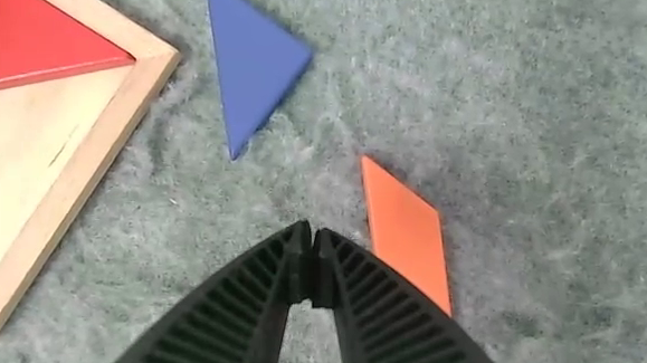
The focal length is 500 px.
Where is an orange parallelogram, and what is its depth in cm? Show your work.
Location: (407, 229)
Opposite edges: (371, 240), (441, 230)
Apparent span = √((441 - 371)² + (240 - 230)²) = 71 px
True span ≈ 2.6 cm
Depth = focal length · true span / apparent span = 500 · 2.6 / 71 = 18.3 cm
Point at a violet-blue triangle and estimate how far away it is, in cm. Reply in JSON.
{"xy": [253, 58], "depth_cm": 18.0}
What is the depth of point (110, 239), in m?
0.182
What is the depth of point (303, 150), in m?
0.185
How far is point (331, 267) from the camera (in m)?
0.117
